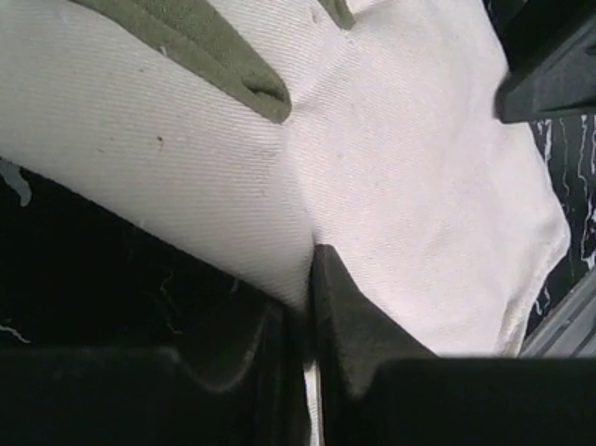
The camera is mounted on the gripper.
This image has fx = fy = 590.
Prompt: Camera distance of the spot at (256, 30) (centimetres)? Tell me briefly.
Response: About 13.5 centimeters from the camera.

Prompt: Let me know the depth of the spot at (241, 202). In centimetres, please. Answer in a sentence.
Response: The spot at (241, 202) sits about 12.7 centimeters away.

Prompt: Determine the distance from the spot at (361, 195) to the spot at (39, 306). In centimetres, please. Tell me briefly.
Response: Around 8.6 centimeters.

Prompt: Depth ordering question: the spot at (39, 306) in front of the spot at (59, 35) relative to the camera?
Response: No

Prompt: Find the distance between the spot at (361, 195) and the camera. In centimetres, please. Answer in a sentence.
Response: It's roughly 16.4 centimeters from the lens.

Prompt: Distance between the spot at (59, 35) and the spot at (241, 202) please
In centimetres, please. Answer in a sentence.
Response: It's about 4.9 centimeters.

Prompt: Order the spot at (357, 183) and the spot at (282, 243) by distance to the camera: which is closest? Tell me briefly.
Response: Closer: the spot at (282, 243)

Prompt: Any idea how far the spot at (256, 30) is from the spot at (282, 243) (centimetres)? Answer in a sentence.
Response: It's about 5.0 centimeters.

